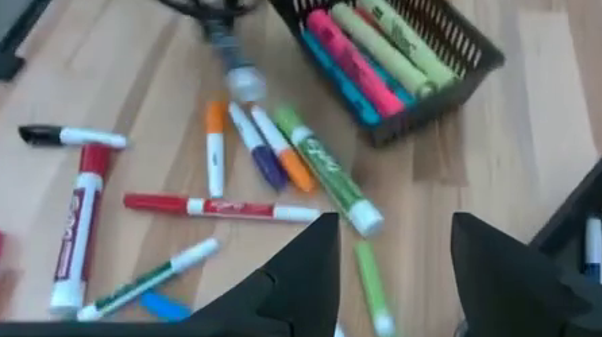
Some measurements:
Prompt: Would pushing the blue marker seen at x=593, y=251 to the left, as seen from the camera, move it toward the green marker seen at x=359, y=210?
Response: Yes

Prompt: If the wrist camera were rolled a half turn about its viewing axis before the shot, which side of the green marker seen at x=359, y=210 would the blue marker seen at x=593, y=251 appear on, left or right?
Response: Left

